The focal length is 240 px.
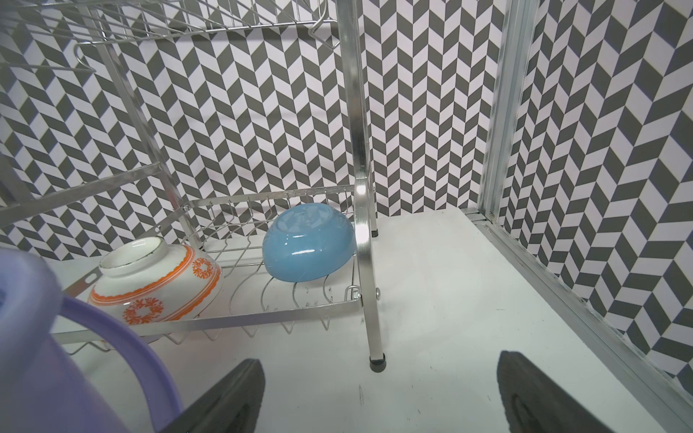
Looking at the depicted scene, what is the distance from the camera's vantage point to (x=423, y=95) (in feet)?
1.359

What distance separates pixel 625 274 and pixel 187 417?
1.289 ft

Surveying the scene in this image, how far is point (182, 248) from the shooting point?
9.67 inches

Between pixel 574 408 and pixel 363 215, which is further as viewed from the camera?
pixel 363 215

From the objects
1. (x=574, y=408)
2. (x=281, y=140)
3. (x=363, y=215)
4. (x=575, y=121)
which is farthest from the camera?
(x=281, y=140)

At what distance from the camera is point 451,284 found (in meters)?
0.320

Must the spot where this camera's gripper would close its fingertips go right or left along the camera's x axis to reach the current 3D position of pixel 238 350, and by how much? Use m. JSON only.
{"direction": "left", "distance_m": 0.134}

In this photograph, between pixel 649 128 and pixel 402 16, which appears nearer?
pixel 649 128

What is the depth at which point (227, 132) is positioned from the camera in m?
0.410

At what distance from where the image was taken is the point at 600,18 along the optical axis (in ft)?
0.880

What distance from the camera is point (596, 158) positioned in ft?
0.946

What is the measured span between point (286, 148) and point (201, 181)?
6.63 inches

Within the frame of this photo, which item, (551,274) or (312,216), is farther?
(551,274)

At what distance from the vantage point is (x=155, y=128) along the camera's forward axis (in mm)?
395

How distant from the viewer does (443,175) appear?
1.589ft

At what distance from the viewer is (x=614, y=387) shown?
206mm

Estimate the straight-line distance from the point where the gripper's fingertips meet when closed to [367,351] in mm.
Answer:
166

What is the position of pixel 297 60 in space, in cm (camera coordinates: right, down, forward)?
(-10.3, -23.8, 37.2)

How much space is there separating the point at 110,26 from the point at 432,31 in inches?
17.41

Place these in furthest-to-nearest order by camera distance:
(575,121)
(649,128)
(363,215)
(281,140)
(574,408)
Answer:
(281,140)
(575,121)
(649,128)
(363,215)
(574,408)

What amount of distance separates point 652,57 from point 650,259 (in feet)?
0.595

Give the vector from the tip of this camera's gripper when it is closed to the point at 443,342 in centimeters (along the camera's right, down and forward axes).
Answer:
(8.1, 6.1, 15.5)

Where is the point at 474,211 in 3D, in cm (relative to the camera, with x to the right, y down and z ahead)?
(23.3, -2.9, 51.4)

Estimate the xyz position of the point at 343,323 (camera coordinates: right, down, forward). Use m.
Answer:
(-0.024, 0.103, 0.274)

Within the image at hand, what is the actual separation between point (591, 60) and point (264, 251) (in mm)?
432

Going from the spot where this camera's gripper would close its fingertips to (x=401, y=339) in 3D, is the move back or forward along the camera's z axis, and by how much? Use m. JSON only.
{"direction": "forward", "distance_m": 0.160}

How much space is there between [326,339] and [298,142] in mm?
313
